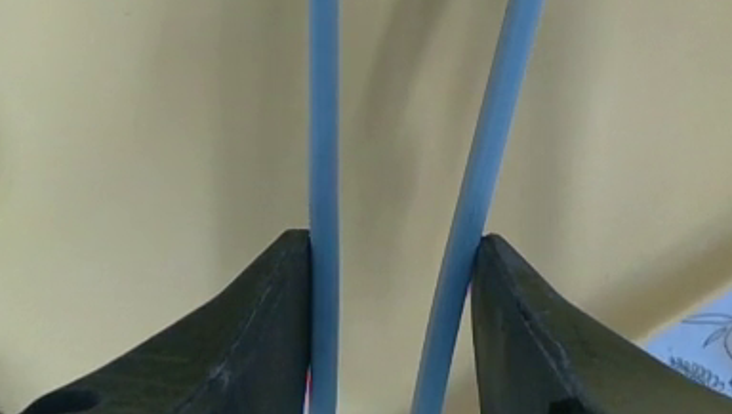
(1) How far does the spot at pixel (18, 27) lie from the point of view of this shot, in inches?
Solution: Along the camera's viewing axis, the spot at pixel (18, 27) is 6.8 inches out.
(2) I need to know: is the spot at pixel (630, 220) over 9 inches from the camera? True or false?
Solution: false
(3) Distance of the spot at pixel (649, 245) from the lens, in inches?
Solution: The range from the camera to the spot at pixel (649, 245) is 7.2 inches.
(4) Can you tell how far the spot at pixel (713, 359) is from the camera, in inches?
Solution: The distance between the lens and the spot at pixel (713, 359) is 7.6 inches.
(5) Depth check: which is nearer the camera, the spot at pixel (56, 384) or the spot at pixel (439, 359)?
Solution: The spot at pixel (56, 384) and the spot at pixel (439, 359) differ in depth, and the closer of them is the spot at pixel (439, 359).
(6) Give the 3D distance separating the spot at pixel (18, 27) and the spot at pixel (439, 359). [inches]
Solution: The distance from the spot at pixel (18, 27) to the spot at pixel (439, 359) is 4.4 inches.
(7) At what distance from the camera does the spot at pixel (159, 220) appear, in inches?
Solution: In camera coordinates, the spot at pixel (159, 220) has a depth of 7.2 inches.
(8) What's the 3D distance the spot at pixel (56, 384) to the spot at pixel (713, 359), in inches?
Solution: In the real scene, the spot at pixel (56, 384) and the spot at pixel (713, 359) are separated by 6.0 inches, point to point.
